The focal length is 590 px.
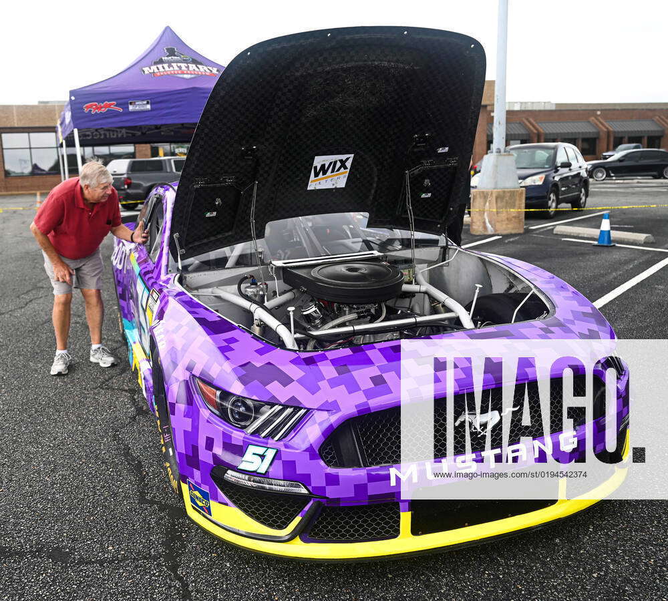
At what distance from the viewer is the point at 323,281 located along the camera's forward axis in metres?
2.86

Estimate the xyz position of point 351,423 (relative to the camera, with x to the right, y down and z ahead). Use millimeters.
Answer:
(62, 429, 2078)

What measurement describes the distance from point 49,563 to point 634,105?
5307cm

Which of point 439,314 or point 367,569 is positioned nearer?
point 367,569

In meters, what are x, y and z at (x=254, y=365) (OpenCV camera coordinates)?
(-0.30, 0.25, 2.27)

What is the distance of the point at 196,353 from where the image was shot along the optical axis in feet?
7.95

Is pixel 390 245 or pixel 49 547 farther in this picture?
pixel 390 245

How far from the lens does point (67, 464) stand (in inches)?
124

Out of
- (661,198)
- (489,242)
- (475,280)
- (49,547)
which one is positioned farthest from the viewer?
(661,198)

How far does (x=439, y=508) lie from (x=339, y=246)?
1963 millimetres

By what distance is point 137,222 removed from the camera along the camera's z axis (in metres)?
4.71

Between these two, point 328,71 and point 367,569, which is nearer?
point 367,569

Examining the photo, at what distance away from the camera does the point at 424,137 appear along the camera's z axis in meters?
3.39

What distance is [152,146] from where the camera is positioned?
33.0 meters

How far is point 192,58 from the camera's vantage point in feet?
39.2

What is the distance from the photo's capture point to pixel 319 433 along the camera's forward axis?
6.68 feet

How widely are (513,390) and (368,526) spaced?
73 centimetres

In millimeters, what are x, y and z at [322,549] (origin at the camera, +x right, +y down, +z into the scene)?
(-38, 857, 2047)

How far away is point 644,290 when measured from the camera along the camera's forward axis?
20.2 feet

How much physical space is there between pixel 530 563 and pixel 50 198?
3.87m

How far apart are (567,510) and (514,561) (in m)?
0.29

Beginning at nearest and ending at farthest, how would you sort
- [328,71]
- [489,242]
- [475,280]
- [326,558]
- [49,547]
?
[326,558]
[49,547]
[328,71]
[475,280]
[489,242]

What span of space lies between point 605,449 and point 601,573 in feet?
1.52
